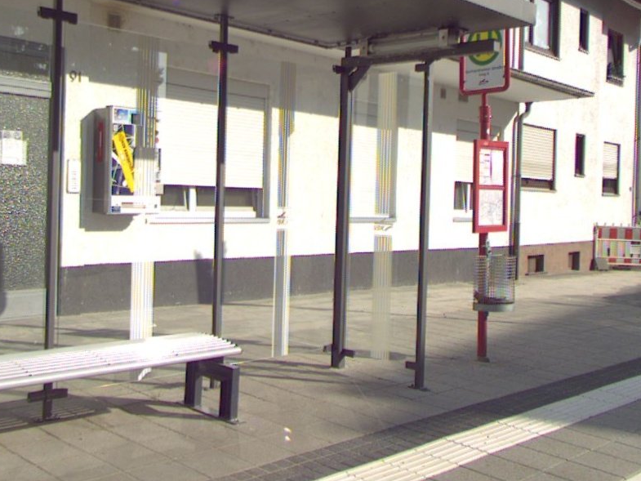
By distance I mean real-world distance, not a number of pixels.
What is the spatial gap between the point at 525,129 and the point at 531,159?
181 centimetres

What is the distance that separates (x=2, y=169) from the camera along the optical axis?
23.3 ft

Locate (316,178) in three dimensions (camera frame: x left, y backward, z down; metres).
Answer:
(0.08, -10.75, -0.79)

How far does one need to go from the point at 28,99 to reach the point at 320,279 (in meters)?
4.85

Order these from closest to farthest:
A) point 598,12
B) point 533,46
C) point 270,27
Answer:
1. point 270,27
2. point 533,46
3. point 598,12

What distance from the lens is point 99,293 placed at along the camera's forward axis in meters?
7.98

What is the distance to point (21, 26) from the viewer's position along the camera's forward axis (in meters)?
7.05

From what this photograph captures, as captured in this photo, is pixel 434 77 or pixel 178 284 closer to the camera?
pixel 434 77

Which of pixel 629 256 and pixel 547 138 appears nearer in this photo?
pixel 547 138

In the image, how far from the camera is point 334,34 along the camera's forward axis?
6040 mm

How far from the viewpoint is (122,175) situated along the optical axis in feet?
25.5

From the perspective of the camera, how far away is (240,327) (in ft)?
24.6

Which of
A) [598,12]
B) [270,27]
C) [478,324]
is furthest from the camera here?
[598,12]

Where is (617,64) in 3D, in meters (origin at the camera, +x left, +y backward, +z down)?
(-7.39, -21.43, -4.29)

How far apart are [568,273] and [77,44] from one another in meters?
12.8

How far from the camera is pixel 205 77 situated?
9100mm

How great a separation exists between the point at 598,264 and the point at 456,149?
811cm

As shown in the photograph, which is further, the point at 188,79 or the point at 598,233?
the point at 598,233

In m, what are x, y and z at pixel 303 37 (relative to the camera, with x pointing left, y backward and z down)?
(0.14, -6.00, -1.46)

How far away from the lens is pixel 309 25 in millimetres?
5691

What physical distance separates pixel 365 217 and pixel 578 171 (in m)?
9.18

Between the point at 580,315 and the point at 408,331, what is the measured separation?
3102mm

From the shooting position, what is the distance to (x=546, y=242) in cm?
1789
